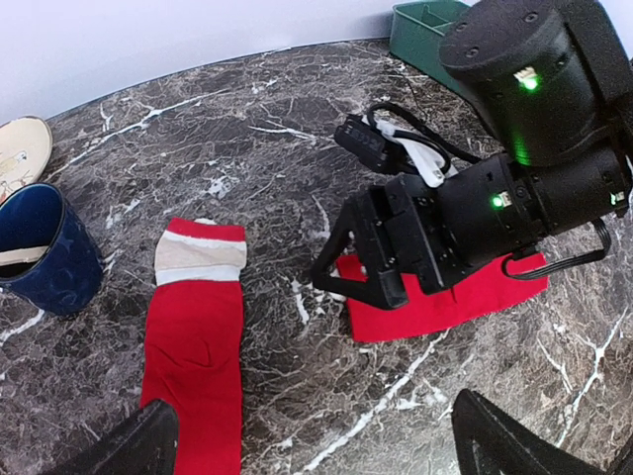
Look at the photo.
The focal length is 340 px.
Could you figure out which of the surface at (586, 127) and the surface at (539, 23) is farther away? Reply in plain English.
Answer:
Between the surface at (586, 127) and the surface at (539, 23), the greater distance from the camera belongs to the surface at (586, 127).
i need the depth for the surface at (421, 139)
Reply in plain English.
Answer:
The distance from the camera to the surface at (421, 139) is 191 millimetres.
camera to the surface at (488, 249) distance pls
Reply in plain English.
Answer:
Looking through the camera, the surface at (488, 249) is about 168 millimetres away.
